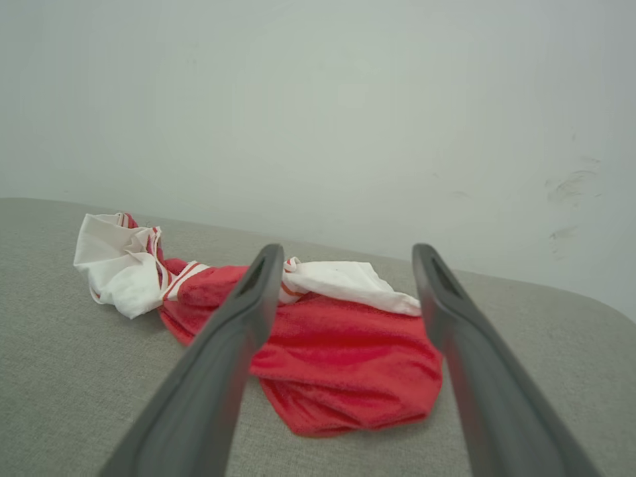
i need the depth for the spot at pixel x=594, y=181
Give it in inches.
Maybe 21.4 in.
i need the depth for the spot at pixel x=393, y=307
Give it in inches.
Maybe 10.2 in.
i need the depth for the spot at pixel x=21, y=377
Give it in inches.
Maybe 10.0 in.
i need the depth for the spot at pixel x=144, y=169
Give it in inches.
Maybe 29.5 in.
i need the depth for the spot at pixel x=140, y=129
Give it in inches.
Maybe 28.1 in.
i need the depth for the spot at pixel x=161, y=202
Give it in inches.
Maybe 30.5 in.
